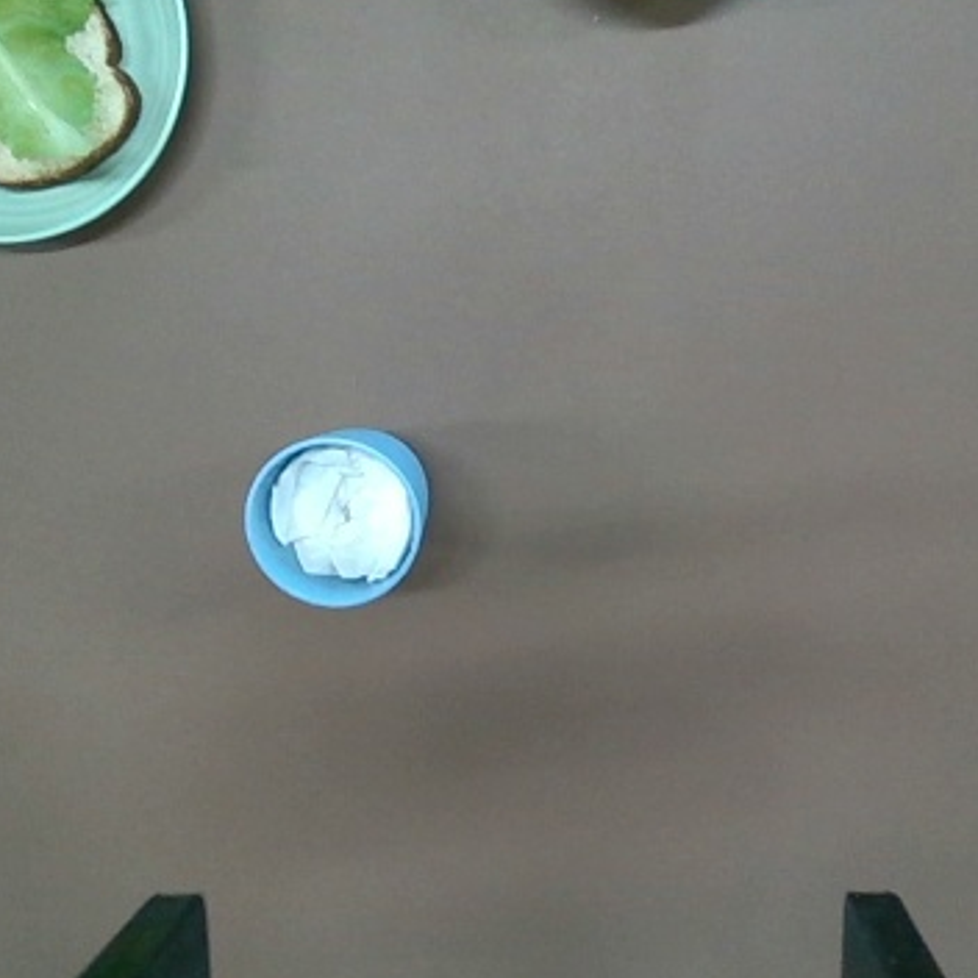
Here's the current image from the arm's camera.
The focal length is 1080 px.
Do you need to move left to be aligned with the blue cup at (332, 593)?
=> yes
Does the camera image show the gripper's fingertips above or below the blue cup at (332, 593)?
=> below
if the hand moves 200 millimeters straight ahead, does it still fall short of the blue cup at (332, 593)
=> yes
